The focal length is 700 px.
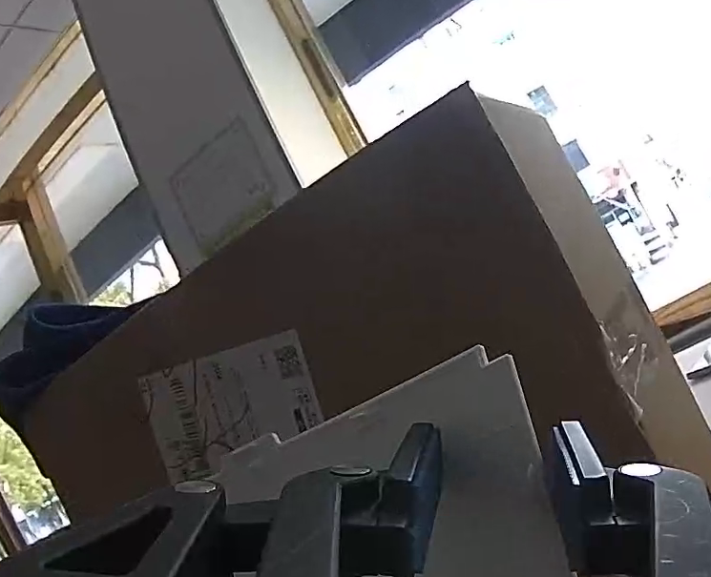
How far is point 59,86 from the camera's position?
3.02 m

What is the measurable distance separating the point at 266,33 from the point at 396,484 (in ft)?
7.03

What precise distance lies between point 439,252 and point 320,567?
256mm

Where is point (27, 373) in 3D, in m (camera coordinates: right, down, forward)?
(-0.247, 0.063, 0.489)

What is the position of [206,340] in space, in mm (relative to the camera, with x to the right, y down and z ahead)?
(-84, 29, 396)

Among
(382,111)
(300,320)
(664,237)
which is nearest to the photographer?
(300,320)

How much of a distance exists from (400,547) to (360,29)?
3956 millimetres

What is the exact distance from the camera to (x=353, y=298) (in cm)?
34.5

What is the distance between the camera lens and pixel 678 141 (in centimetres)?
321.1

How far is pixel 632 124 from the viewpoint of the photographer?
129.97 inches

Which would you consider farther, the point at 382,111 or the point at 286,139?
the point at 382,111

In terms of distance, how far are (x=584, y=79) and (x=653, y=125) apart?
423 millimetres

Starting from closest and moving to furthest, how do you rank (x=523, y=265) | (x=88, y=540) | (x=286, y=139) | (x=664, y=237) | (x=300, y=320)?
(x=88, y=540) < (x=523, y=265) < (x=300, y=320) < (x=286, y=139) < (x=664, y=237)

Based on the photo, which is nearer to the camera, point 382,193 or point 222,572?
point 222,572

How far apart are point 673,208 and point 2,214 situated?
128.87 inches

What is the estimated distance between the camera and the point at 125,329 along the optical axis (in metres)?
0.43

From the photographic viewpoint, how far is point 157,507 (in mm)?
86

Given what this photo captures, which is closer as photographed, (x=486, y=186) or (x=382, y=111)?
(x=486, y=186)

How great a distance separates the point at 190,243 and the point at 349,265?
5.724 ft

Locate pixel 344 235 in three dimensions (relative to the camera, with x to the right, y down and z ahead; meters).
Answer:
(-0.006, -0.026, 0.344)

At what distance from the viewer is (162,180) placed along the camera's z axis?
6.684 feet

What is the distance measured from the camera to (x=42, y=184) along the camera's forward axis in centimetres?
315.7

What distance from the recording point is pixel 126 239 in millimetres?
4072
